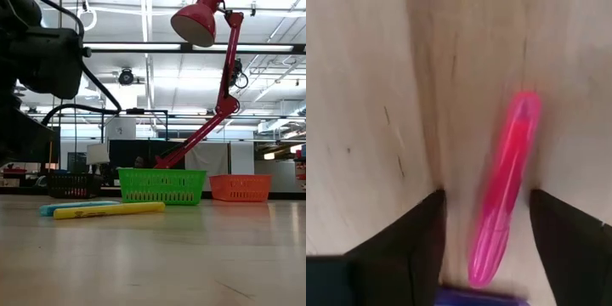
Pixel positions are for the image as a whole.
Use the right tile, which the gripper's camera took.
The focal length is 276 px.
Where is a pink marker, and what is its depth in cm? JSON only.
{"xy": [505, 182], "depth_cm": 9.4}
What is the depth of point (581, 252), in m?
0.07
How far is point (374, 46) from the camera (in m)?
0.07
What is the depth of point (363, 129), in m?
0.09
